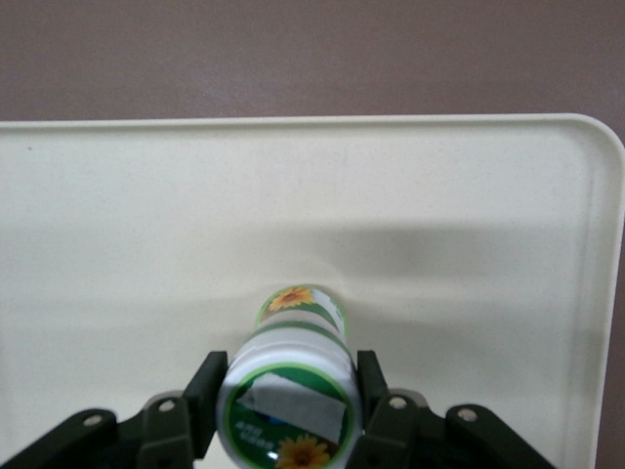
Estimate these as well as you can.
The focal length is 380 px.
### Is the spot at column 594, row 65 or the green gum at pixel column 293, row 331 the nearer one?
the green gum at pixel column 293, row 331

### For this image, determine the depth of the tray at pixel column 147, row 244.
225mm

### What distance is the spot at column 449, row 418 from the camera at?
100mm

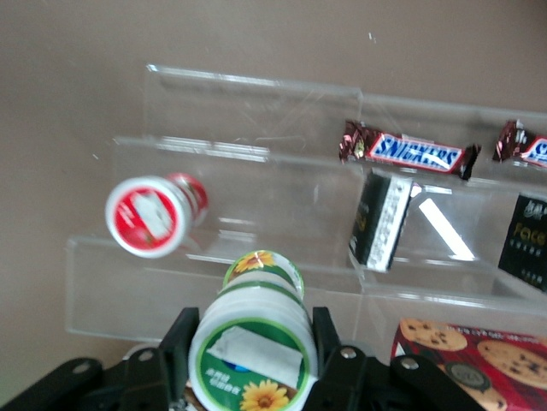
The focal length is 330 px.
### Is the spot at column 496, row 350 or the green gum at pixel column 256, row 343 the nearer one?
the green gum at pixel column 256, row 343

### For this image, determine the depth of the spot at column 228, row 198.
394mm

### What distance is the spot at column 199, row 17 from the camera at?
366mm

